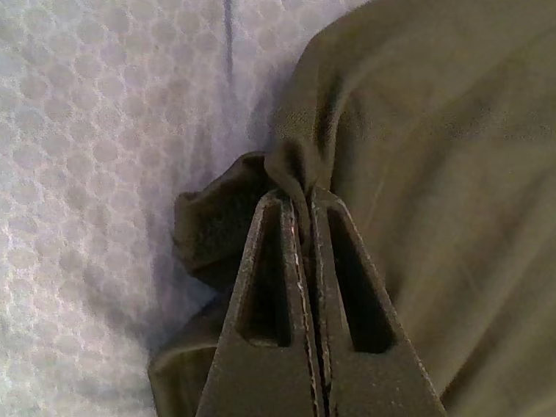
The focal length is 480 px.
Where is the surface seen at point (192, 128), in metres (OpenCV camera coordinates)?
(-0.025, -0.023, 0.137)

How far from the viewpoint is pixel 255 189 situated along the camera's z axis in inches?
5.47

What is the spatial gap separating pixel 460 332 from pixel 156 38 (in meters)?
0.14

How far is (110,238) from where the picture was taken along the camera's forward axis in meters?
0.13

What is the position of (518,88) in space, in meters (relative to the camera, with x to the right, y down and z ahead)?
(0.083, -0.041, 0.169)

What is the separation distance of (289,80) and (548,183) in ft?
0.34

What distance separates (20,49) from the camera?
0.12 metres

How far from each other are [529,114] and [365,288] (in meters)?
0.11

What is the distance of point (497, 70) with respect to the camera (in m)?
0.17

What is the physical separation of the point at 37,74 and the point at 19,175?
2.7cm

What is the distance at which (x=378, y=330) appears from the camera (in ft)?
0.29

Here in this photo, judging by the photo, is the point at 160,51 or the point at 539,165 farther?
the point at 539,165

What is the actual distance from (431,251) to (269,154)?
0.07 meters

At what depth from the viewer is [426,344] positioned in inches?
6.80

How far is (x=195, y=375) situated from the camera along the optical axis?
14.7cm

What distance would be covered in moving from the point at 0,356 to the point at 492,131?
0.17 meters

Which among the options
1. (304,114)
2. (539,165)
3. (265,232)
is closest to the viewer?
(265,232)

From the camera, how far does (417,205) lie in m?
0.16

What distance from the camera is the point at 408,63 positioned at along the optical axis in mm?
151

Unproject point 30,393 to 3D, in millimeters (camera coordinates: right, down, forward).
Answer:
(-71, 53, 133)

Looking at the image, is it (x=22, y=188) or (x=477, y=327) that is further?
(x=477, y=327)

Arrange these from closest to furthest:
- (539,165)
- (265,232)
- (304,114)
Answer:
(265,232) → (304,114) → (539,165)
